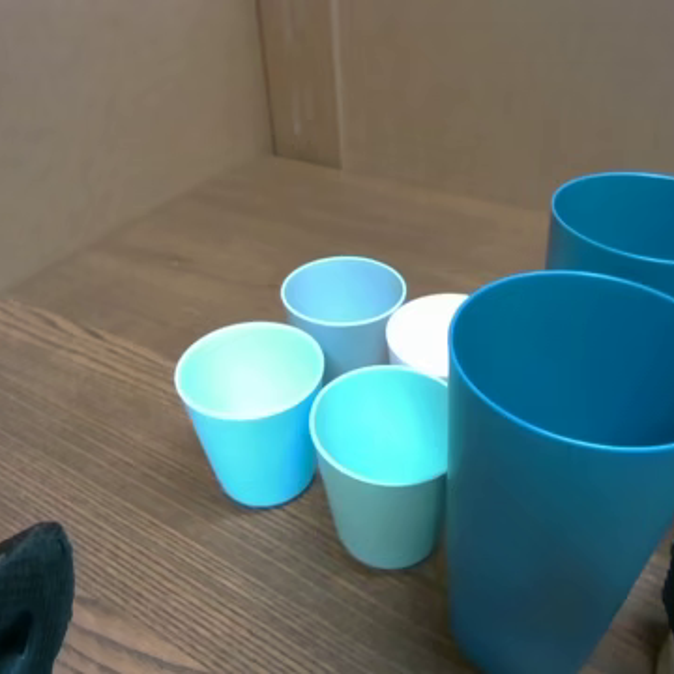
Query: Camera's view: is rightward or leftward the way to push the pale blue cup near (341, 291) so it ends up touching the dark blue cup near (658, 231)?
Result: Rightward.
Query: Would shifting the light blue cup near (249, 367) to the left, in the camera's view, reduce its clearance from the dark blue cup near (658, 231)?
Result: No.
